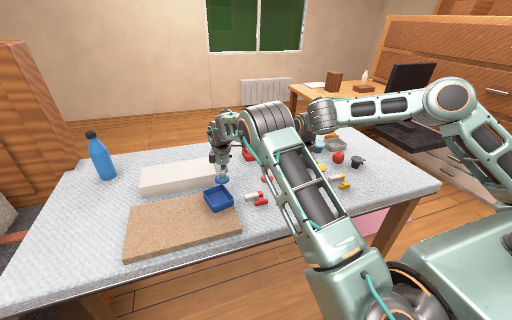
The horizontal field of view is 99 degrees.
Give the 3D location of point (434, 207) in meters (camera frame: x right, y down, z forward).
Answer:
(1.755, 0.467, 2.140)

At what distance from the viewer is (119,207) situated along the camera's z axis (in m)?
0.82

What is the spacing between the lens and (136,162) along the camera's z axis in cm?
107.4

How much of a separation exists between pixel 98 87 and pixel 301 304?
3998 mm

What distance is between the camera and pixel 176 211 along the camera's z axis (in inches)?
30.69

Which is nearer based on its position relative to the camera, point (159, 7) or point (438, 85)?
point (438, 85)

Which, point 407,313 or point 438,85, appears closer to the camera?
point 407,313

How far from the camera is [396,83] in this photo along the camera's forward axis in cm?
214.4

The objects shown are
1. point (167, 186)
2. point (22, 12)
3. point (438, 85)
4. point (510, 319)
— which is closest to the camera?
point (510, 319)

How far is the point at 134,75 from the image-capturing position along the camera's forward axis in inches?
137.48

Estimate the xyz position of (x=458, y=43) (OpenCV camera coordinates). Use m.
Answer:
(2.017, -1.161, 2.169)

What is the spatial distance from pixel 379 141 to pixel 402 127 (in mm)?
1328

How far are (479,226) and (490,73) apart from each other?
2.54 m

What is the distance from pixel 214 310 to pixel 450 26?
330.4 centimetres

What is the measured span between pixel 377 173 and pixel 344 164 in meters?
0.15

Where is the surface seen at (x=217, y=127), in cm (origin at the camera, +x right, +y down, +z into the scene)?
(-11.6, -9.8, 65.6)

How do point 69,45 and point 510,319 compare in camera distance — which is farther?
point 69,45

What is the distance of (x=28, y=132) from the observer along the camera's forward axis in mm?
897

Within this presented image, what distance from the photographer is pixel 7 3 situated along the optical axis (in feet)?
8.71

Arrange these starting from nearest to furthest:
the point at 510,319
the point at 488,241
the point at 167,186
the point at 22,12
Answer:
the point at 510,319 < the point at 488,241 < the point at 167,186 < the point at 22,12

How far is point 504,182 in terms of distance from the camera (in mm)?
446

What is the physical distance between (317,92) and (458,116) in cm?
230.4

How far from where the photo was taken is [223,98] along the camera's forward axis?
417.6cm
